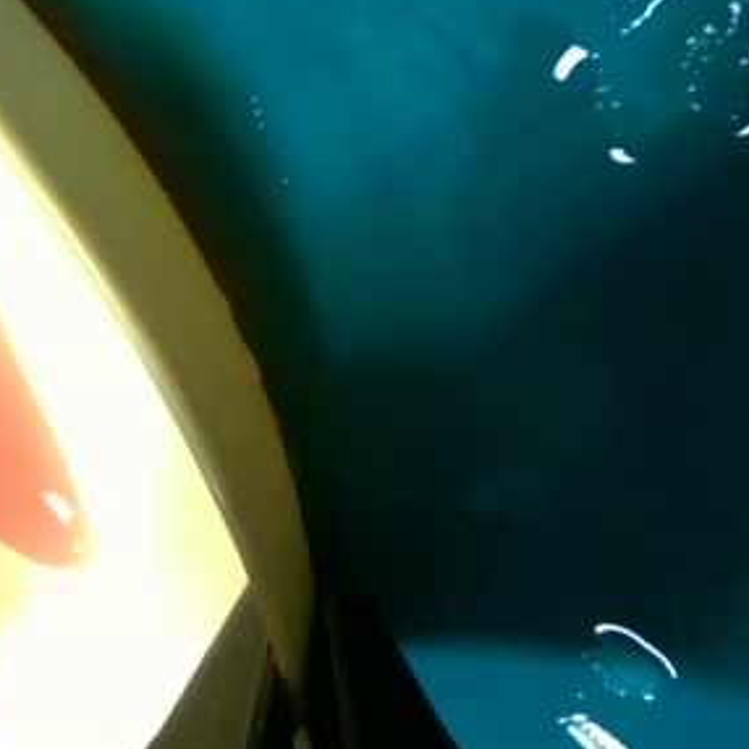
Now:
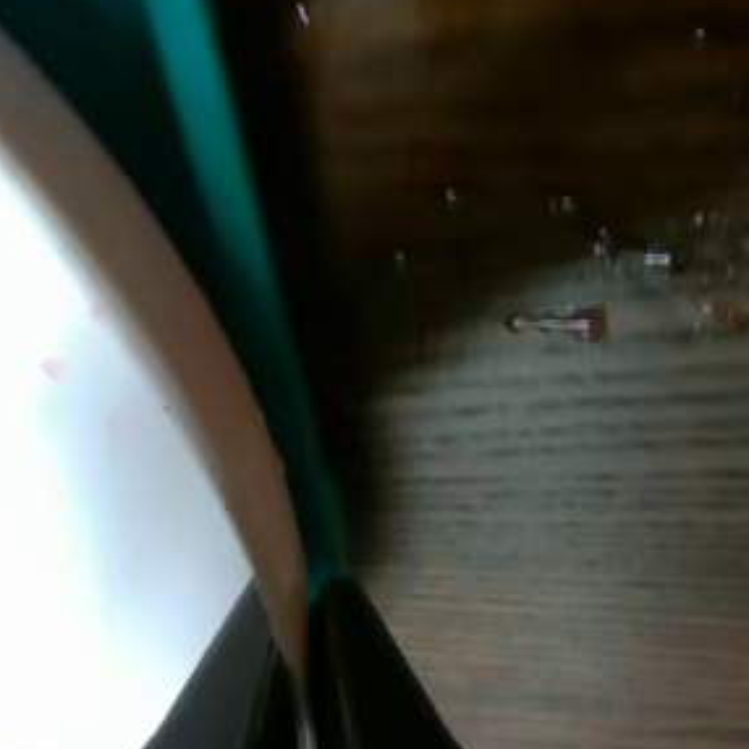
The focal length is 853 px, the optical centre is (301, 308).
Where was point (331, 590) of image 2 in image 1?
on the gripper
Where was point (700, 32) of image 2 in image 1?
moved
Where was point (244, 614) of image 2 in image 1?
on the gripper
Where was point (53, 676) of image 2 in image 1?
out of view
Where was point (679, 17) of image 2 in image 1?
moved
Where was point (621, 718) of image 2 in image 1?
out of view
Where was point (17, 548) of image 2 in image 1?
out of view
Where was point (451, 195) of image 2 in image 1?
moved
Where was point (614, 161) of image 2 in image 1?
moved
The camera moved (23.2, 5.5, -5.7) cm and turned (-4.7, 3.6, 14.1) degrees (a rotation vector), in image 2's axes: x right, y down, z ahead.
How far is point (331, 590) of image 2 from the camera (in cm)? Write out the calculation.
In image 1: it moves with the camera, so can't triangulate
Estimated depth ~ 8.6 cm
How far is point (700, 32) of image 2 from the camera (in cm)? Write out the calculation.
In image 1: it moved, so can't triangulate
Estimated depth ~ 7.3 cm
